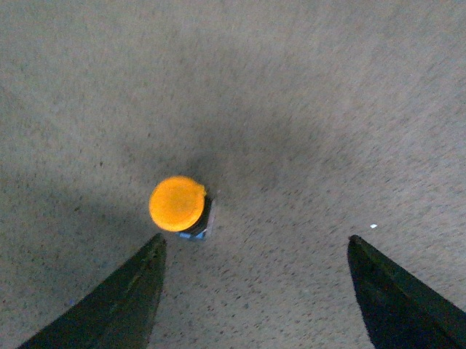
| the yellow button approach depth from fingertips | 8 cm |
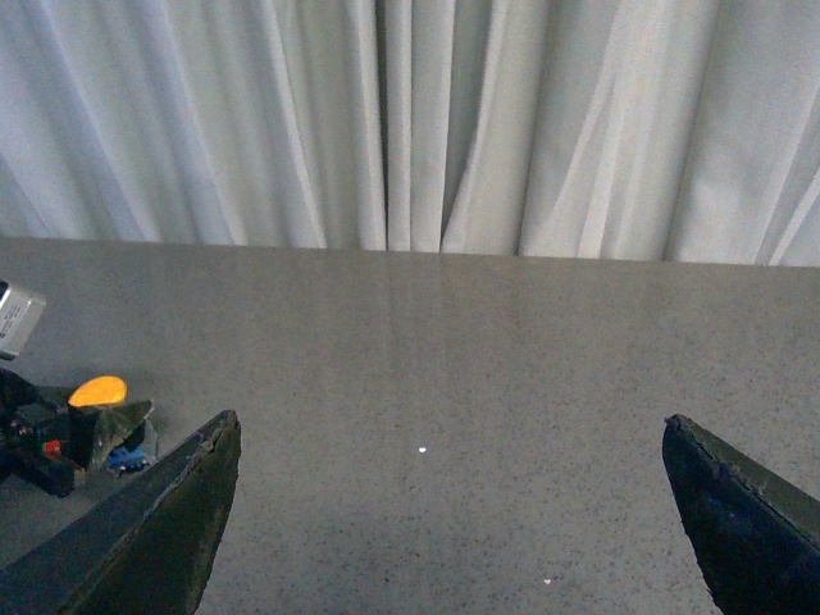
| the yellow button approach depth from fingertips | 21 cm |
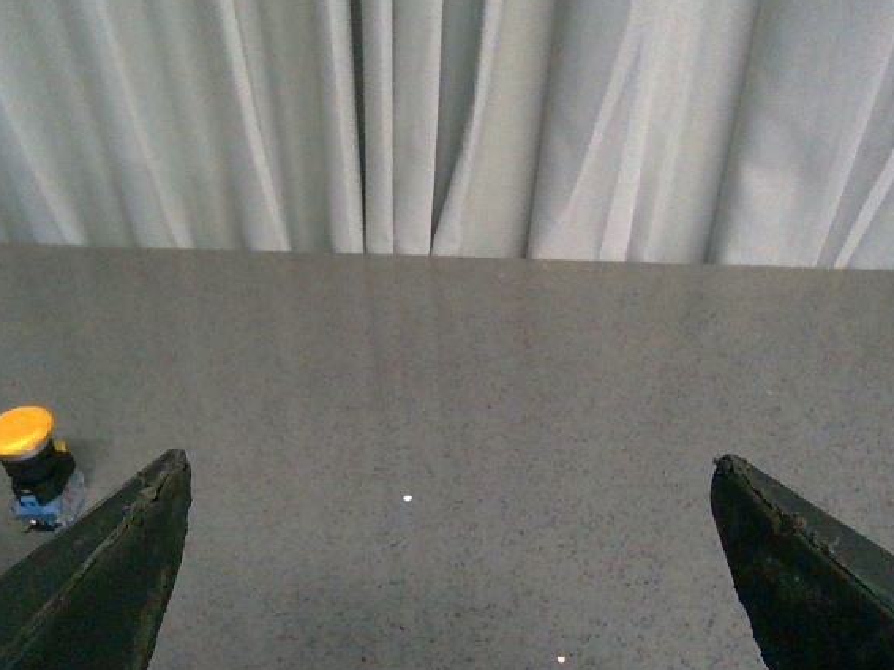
| the yellow button approach depth from fingertips | 21 cm |
